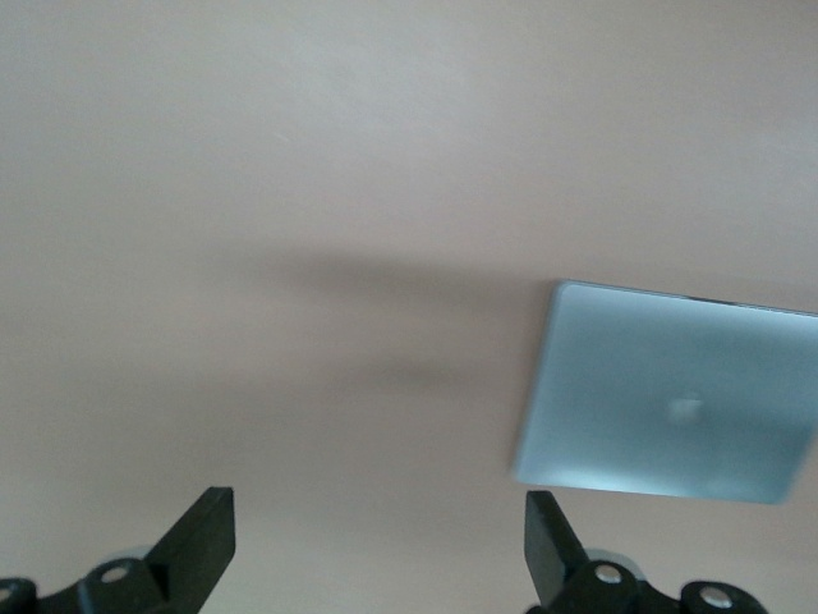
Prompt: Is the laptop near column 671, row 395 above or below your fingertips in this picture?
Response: Above

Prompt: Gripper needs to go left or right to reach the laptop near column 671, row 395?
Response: Right

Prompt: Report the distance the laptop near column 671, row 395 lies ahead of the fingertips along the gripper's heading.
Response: 313 mm

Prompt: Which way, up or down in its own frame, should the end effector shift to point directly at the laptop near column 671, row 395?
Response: Down

